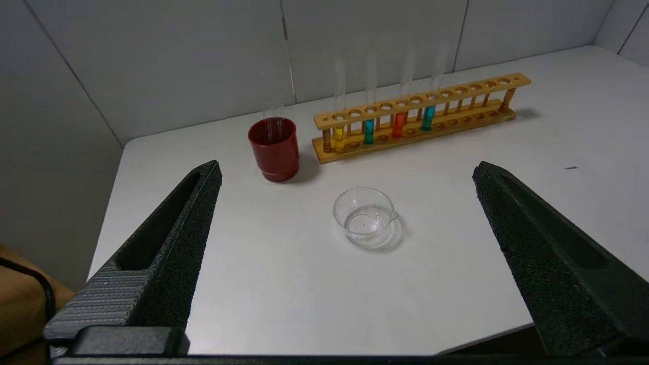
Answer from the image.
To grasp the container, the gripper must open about 8.9 cm.
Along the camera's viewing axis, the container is 50.9 cm out.
